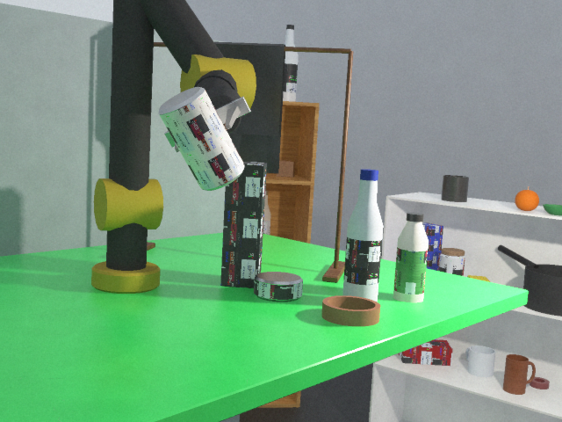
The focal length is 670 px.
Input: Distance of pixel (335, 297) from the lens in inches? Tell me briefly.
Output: 43.2in.
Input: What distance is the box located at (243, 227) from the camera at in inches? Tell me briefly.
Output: 47.6in from the camera.
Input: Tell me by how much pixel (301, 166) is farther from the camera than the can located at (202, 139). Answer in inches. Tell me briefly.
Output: 73.4in farther.
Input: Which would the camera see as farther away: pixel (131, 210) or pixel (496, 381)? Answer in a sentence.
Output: Pixel (496, 381) sits farther back.
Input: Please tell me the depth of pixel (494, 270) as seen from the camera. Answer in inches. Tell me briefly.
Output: Maybe 91.1in.
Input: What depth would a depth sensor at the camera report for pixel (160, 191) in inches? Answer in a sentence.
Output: It's roughly 45.6in from the lens.
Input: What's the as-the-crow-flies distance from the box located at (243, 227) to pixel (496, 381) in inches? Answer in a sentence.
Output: It comes to 53.9in.
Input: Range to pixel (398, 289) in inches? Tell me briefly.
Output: Estimated at 47.1in.
